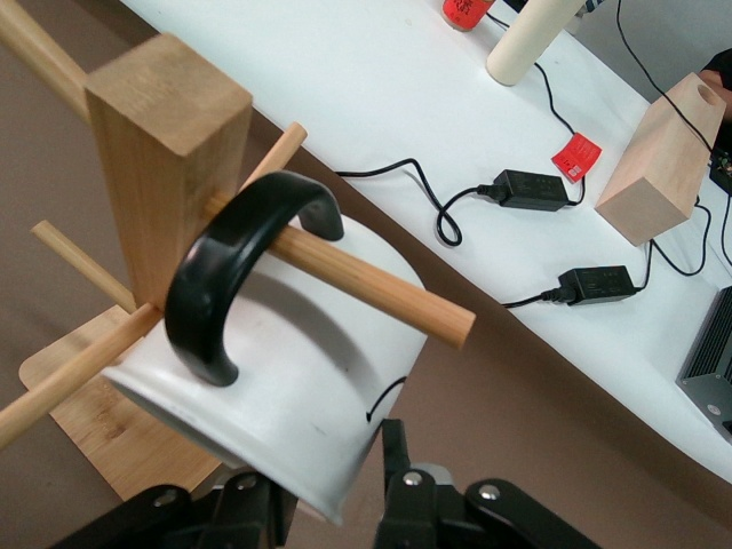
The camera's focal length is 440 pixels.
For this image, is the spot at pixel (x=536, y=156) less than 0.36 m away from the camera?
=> no
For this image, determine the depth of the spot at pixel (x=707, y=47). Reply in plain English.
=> Maybe 1.086 m.
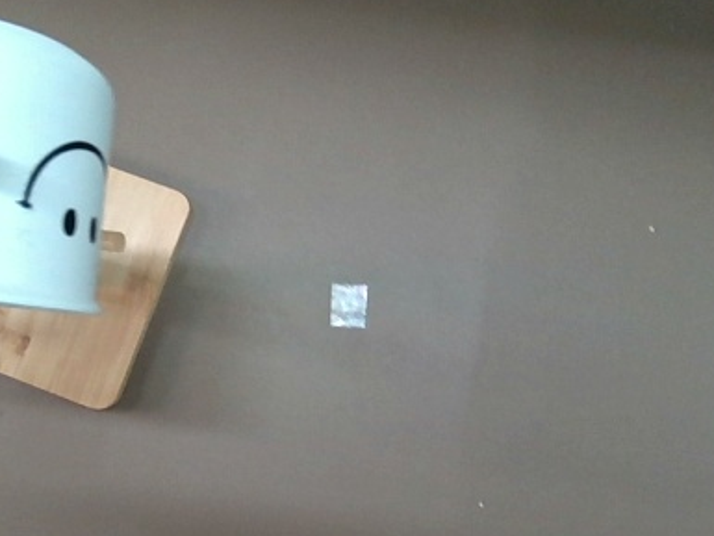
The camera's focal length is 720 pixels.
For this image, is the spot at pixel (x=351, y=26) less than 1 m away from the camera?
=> yes
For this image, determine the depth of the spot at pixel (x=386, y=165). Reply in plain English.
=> Maybe 0.517 m.
